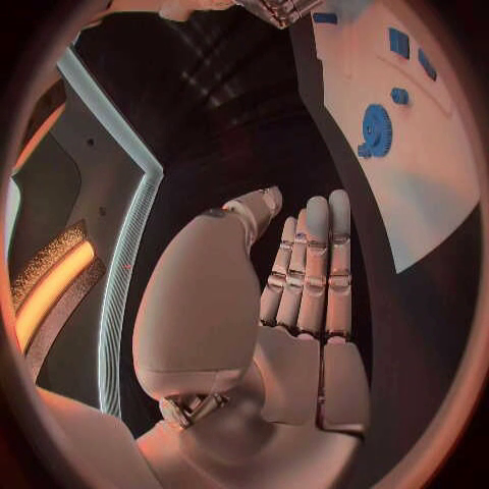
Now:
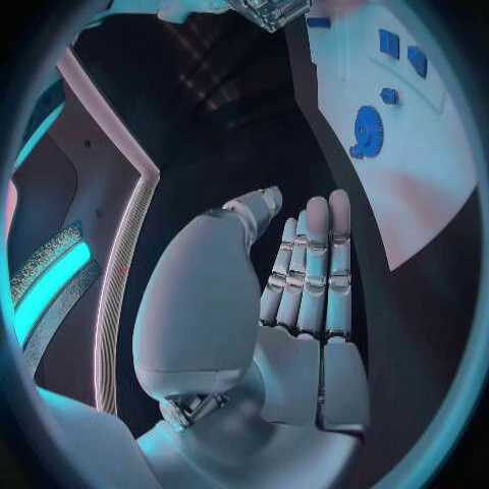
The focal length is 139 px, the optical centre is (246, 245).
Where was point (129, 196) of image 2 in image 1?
[133, 194]
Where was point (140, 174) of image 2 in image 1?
[143, 172]
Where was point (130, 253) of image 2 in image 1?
[135, 250]
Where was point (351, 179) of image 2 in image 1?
[359, 179]
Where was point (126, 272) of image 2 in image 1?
[131, 270]
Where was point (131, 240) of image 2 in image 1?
[135, 238]
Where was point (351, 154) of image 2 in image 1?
[359, 153]
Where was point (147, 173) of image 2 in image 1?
[150, 171]
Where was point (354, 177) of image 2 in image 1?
[361, 177]
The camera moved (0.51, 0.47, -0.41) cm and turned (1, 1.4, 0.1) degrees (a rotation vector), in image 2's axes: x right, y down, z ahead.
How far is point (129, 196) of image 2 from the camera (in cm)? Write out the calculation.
Match in image 1: (133, 194)
Lens distortion: too large to triangulate
Estimated depth: about 126.7 cm
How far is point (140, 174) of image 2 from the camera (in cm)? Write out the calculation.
Match in image 1: (143, 172)
Lens distortion: too large to triangulate
Estimated depth: about 135.7 cm
